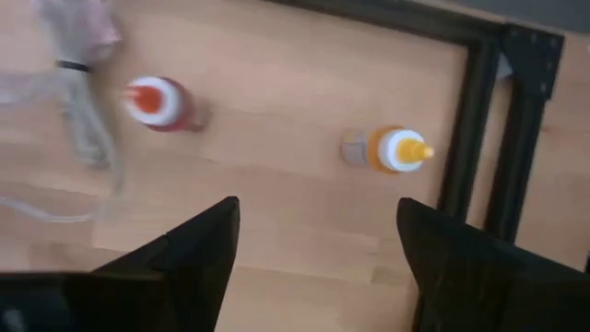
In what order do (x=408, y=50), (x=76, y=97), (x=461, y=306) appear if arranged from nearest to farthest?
(x=461, y=306) → (x=76, y=97) → (x=408, y=50)

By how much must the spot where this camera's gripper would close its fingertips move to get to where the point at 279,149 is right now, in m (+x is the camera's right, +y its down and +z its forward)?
(-0.024, -0.034, 0.167)

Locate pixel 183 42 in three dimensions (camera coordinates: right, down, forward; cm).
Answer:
(-9.7, -10.8, 26.0)

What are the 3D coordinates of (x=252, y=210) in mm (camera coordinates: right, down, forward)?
(-39, 41, 277)

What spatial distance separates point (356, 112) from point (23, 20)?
0.962ft

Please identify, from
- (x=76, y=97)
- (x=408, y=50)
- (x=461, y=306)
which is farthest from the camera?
(x=408, y=50)

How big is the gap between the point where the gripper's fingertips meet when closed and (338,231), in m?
0.187

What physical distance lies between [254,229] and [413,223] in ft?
0.668

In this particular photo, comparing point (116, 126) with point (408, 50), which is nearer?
point (116, 126)

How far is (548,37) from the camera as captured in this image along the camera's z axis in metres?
0.280

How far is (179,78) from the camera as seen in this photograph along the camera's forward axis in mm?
262

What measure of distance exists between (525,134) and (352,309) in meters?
0.239

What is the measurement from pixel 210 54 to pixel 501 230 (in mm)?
324

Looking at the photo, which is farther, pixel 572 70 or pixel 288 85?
pixel 572 70

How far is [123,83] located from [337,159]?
201mm

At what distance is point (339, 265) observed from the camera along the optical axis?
29.1 cm

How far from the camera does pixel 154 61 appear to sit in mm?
259

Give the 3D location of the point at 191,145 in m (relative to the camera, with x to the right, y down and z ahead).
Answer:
(-0.092, -0.019, 0.267)

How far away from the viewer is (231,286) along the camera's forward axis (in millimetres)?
281

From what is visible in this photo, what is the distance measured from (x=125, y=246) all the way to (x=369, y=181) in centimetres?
23.2

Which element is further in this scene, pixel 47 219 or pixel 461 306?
pixel 47 219

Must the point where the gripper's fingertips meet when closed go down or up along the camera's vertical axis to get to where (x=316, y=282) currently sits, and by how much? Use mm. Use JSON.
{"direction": "down", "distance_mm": 94}

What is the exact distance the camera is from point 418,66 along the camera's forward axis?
0.284 m

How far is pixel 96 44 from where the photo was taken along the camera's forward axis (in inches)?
9.63

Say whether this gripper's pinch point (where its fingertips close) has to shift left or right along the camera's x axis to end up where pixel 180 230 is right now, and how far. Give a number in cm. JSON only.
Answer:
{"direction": "left", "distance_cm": 4.1}

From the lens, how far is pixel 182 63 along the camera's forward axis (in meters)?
0.261

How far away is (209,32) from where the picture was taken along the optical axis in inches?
10.30
